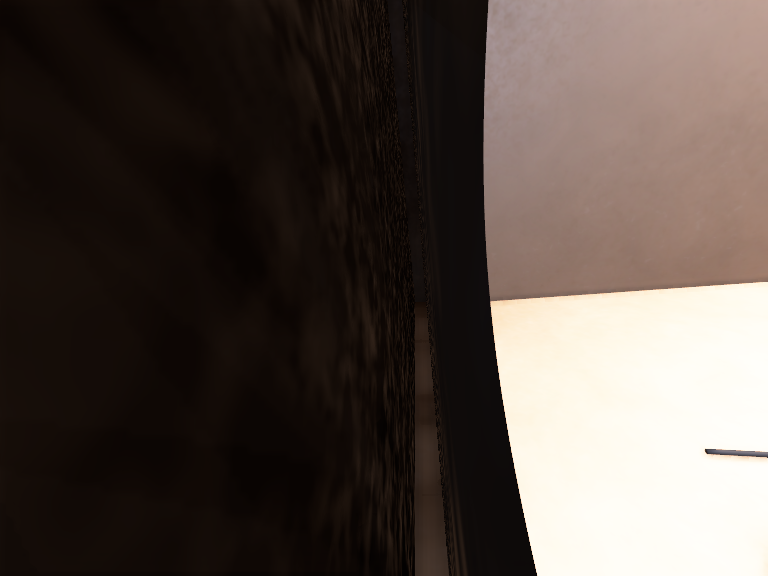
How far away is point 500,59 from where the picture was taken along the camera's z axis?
163.8cm

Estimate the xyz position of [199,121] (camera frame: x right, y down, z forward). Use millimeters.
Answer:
(-67, -61, 109)

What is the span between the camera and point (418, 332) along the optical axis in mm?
1828

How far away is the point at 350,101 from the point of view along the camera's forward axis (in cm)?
39.3

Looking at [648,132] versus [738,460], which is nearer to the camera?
[738,460]

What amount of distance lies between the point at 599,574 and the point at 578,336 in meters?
1.119

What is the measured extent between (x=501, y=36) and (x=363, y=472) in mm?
2105

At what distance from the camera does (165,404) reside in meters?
0.086

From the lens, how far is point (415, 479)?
0.946m

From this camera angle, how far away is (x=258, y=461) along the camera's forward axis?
0.129m

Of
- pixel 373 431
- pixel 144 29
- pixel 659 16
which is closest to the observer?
pixel 144 29

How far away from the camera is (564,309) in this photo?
1.880 m

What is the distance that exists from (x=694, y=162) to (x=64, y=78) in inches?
100.83

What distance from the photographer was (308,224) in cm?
20.9

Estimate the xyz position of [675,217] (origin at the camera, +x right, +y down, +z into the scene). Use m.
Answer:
(1.766, -0.427, 1.825)

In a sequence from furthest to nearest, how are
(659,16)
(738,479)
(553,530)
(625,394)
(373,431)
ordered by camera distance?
(659,16)
(625,394)
(738,479)
(553,530)
(373,431)

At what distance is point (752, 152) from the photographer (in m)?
1.674

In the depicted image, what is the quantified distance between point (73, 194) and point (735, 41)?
2.646m

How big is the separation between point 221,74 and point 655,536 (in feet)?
3.860

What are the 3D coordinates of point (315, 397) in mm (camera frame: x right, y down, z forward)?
(-45, 72, 197)

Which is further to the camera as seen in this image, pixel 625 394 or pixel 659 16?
pixel 659 16

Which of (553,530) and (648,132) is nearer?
(553,530)

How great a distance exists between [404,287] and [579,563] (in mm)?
881
